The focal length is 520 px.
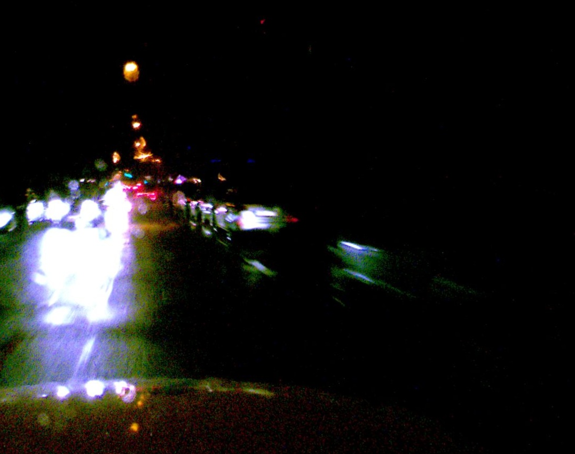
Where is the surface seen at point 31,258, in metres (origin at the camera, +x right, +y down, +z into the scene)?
(-5.44, 0.73, 10.19)

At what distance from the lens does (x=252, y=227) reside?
45.5ft

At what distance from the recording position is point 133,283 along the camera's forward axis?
7.93m

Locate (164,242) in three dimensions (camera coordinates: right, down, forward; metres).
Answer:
(-3.43, 0.47, 14.04)

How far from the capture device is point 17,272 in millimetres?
8352

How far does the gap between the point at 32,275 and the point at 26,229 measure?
1024cm

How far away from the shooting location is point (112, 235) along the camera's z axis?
15.9m

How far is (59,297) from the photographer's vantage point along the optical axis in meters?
6.74

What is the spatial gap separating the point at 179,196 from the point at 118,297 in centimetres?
2294

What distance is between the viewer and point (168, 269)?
9417mm

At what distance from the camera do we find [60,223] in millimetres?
19237

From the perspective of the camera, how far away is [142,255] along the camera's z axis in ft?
36.5

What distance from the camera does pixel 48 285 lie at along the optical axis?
7.45m

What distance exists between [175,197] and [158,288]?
22374 mm

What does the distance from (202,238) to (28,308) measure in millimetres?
9204

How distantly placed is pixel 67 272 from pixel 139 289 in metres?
1.84

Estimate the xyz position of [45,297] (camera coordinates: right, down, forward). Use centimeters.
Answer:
(-329, 100, 658)
